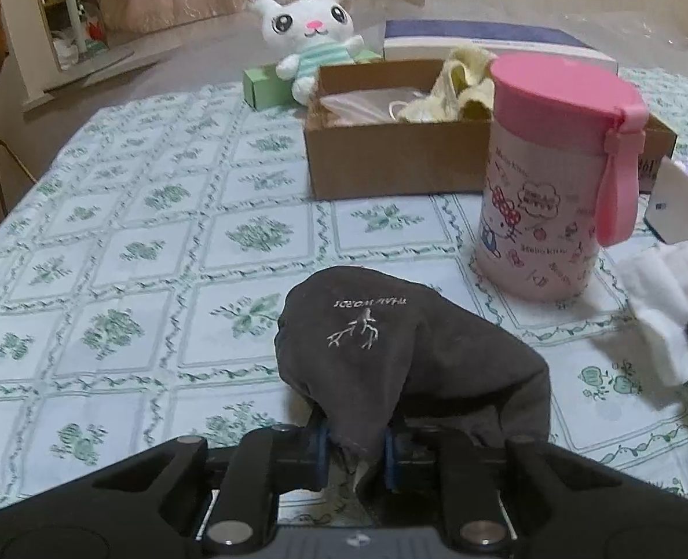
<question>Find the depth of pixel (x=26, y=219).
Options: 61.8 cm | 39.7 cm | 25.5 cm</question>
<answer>39.7 cm</answer>
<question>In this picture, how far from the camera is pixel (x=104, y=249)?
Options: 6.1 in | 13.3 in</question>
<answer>13.3 in</answer>
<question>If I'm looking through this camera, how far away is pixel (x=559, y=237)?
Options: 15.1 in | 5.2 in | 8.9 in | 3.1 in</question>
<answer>8.9 in</answer>
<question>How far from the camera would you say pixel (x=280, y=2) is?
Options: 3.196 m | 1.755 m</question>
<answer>1.755 m</answer>
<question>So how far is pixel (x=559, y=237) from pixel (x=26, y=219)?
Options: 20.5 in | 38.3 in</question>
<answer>20.5 in</answer>
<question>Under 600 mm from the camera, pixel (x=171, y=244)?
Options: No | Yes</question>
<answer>Yes</answer>
